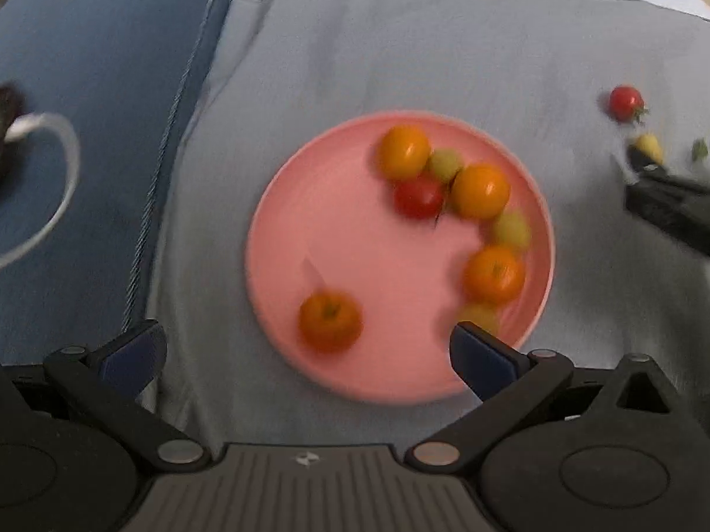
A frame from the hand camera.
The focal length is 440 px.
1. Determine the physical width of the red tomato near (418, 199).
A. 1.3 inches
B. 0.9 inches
A
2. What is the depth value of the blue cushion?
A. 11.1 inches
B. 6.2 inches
A
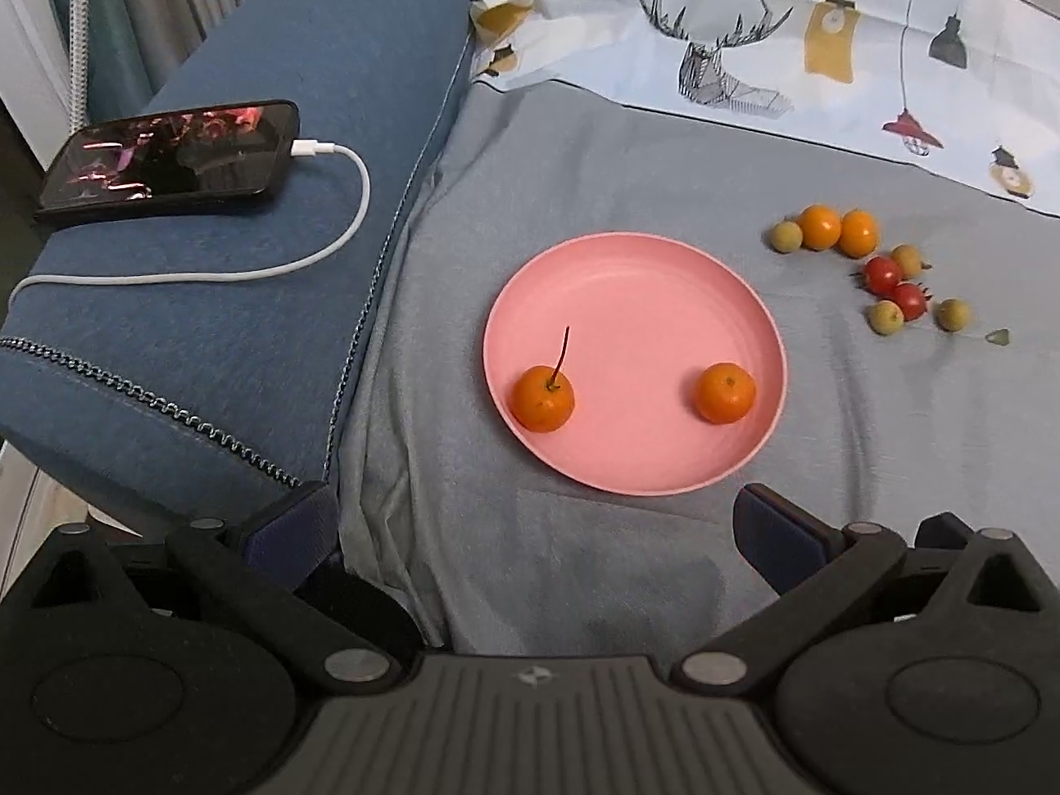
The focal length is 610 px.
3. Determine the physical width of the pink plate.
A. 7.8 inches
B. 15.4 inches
A
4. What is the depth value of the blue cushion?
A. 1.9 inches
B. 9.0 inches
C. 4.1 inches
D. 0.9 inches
B
